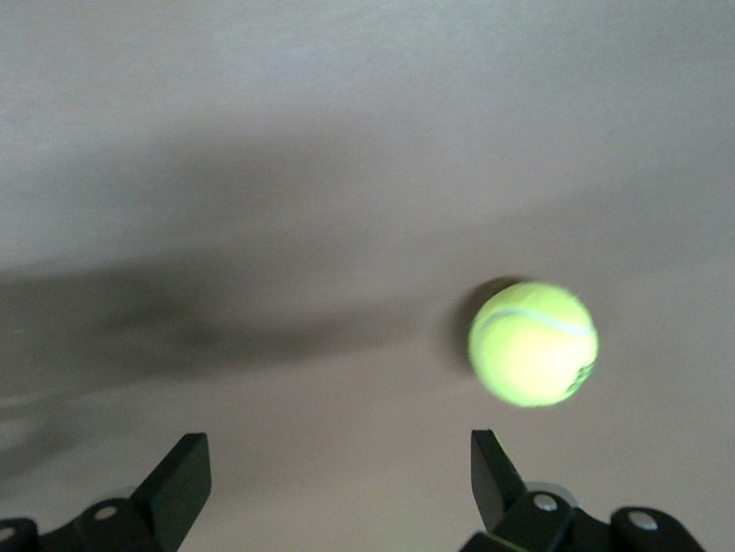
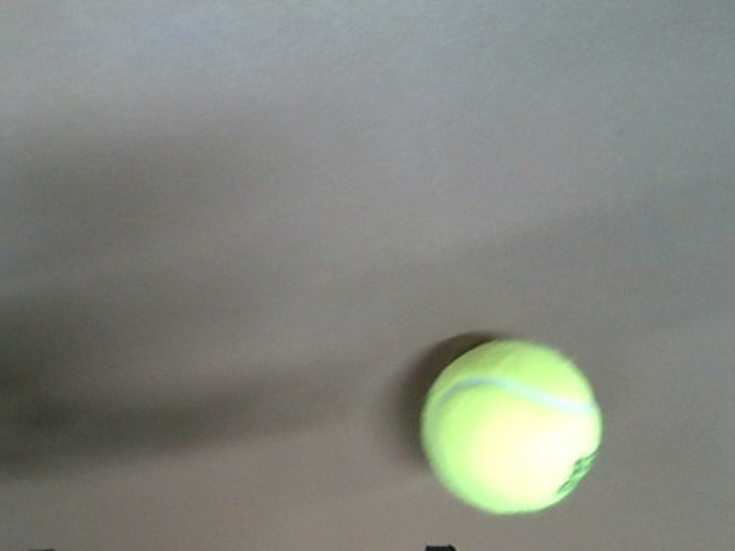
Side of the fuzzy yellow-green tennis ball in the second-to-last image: right.
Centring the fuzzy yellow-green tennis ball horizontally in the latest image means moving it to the left.
